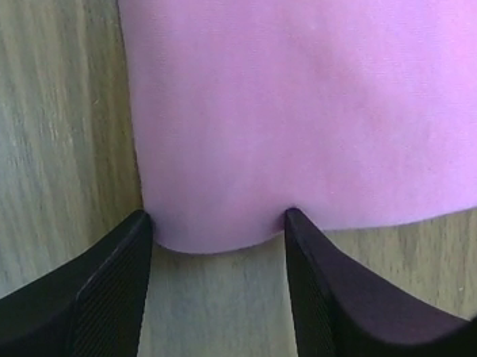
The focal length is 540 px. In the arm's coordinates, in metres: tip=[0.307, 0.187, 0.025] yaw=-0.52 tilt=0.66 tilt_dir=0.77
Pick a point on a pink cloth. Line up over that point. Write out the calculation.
Pink cloth: pixel (389, 23)
Spot straight below the gripper: (213, 217)
Gap right in the image ≈ 0.051 m
Gap up in the image ≈ 0.052 m
Image right, in the arm's axes = (cos(yaw), sin(yaw)) = (cos(-0.52), sin(-0.52)) = (0.868, -0.497)
Image up, in the arm's axes = (-sin(yaw), cos(yaw)) = (0.497, 0.868)
Move = gap right · image right + gap up · image up = 0.051 · (0.868, -0.497) + 0.052 · (0.497, 0.868) = (0.070, 0.020) m
New position = tip + move = (0.307, 0.187) + (0.070, 0.020) = (0.377, 0.207) m
Length of the move = √(0.070² + 0.020²) = 0.073 m
Lined up to begin with (within 0.02 m)? 0.073 ≥ 0.02, so no
